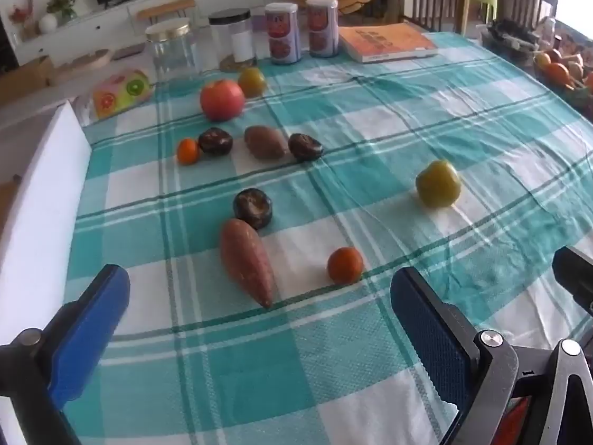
Query: Pushing a blind up over this picture from the bottom, which disappears first: the red fruit near (x=222, y=99) or the green fruit near (x=439, y=185)?
(1) the red fruit (2) the green fruit
Result: (2) the green fruit
Query: Which side of the green fruit near (x=439, y=185) do I nudge, right or left, so it ends up closer to the middle of the image?
(1) right (2) left
Result: (1) right
Query: Numbering the items starting from the image's left edge, which gets number 1, the green fruit near (x=439, y=185) or the red fruit near (x=222, y=99)?
(1) the green fruit (2) the red fruit
Result: (2) the red fruit
Query: Project the centers of the dark round fruit near (x=251, y=204) and the orange near (x=345, y=266) onto the image's horizontal axis. Which end of the resulting interval, right or left, comes from the dark round fruit near (x=251, y=204)?
(1) right (2) left
Result: (2) left
Query: Tap the orange near (x=345, y=266) on its right side, camera view. Does the orange near (x=345, y=266) end up farther or closer, relative to the dark round fruit near (x=251, y=204)?
(1) farther (2) closer
Result: (2) closer
